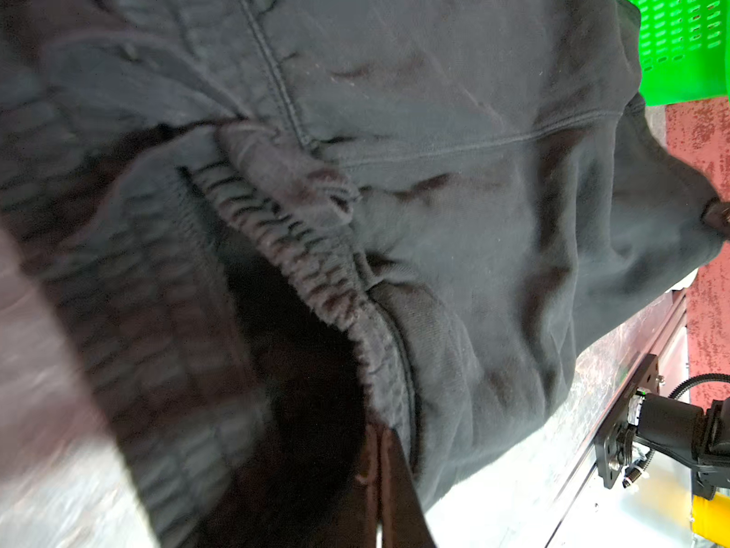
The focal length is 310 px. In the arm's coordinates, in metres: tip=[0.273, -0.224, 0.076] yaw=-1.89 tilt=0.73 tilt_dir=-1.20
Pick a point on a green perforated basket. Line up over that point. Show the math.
Green perforated basket: at (709, 42)
Where the gripper would land: (337, 417)
Offset right in the image ≈ 0.351 m
Offset up in the image ≈ 0.236 m
Image right, in the arm's axes = (cos(yaw), sin(yaw)) = (cos(-1.89), sin(-1.89)) = (-0.314, -0.949)
Image up, in the arm's axes = (-sin(yaw), cos(yaw)) = (0.949, -0.314)
Move = offset right * image right + offset up * image up = 0.351 * (-0.314, -0.949) + 0.236 * (0.949, -0.314) = (0.114, -0.407) m
New position = tip + move = (0.273, -0.224) + (0.114, -0.407) = (0.387, -0.631) m
Distance to move = sqrt(0.114^2 + (-0.407)^2) = 0.423 m
Lined up already (within 0.02 m)? 0.423 >= 0.02, so no
